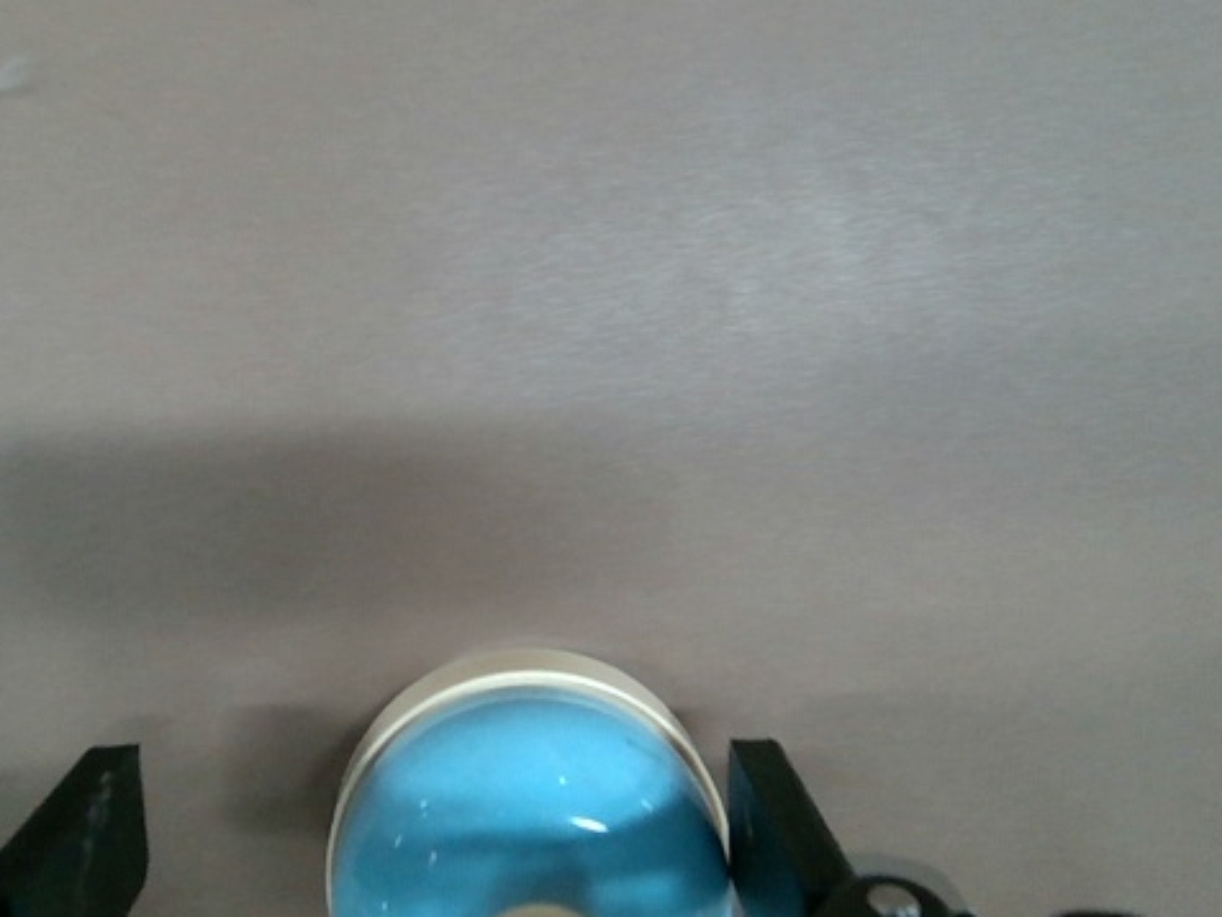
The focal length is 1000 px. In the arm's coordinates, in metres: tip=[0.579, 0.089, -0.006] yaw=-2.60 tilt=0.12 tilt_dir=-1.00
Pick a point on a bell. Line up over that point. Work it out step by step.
Bell: pixel (530, 848)
Going straight down, the gripper lands at: (435, 761)
Gap right in the image ≈ 0.014 m
Gap up in the image ≈ 0.002 m
Image right, in the arm's axes = (cos(yaw), sin(yaw)) = (cos(-2.60), sin(-2.60)) = (-0.857, -0.516)
Image up, in the arm's axes = (-sin(yaw), cos(yaw)) = (0.516, -0.857)
Move = gap right × image right + gap up × image up = 0.014 × (-0.857, -0.516) + 0.002 × (0.516, -0.857) = (-0.011, -0.009) m
Goal = tip + move = (0.579, 0.089) + (-0.011, -0.009) = (0.568, 0.080) m
Length of the move = √((-0.011)² + (-0.009)²) = 0.014 m
Lined up already (within 0.02 m)? 0.014 < 0.02, so yes
